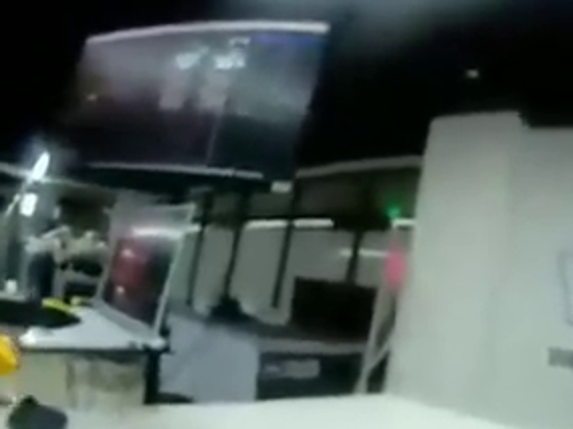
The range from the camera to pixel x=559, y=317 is two hundred twenty-eight centimetres.
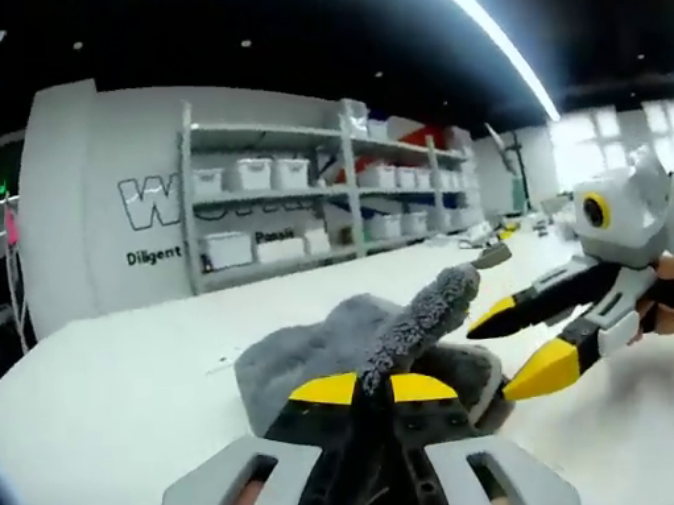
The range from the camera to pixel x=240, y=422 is twenty centimetres.
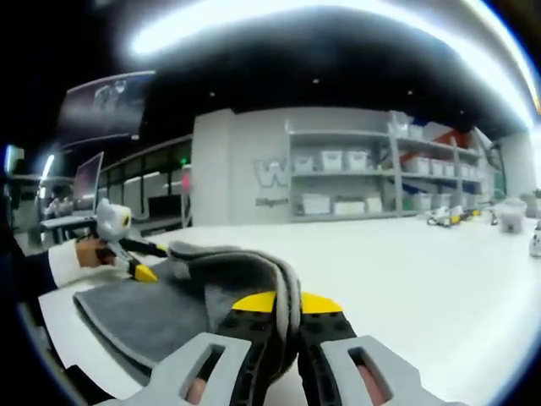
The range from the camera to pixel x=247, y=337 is six centimetres.
